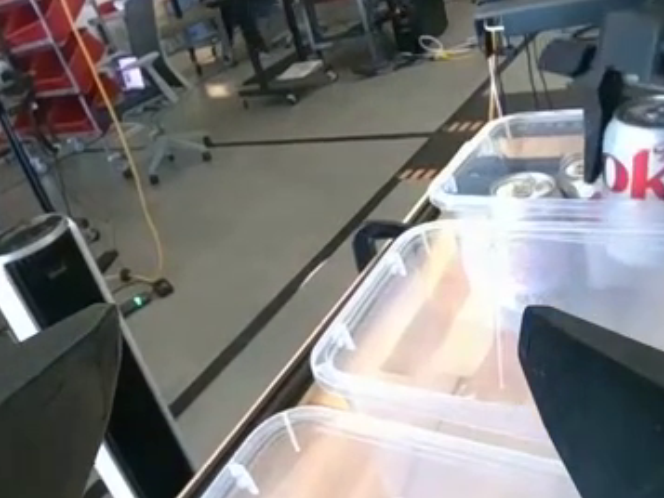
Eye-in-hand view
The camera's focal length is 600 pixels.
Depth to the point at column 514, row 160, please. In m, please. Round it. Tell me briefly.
Roughly 0.61 meters.
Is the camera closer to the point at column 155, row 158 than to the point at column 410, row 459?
no
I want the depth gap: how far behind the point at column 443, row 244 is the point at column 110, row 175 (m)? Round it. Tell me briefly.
Estimated 3.86 meters.
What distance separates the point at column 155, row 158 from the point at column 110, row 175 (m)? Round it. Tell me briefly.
I get 0.45 meters.
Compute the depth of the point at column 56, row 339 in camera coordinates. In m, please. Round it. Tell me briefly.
Around 0.08 meters.
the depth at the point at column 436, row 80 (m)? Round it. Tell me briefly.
I'd say 4.26 meters.
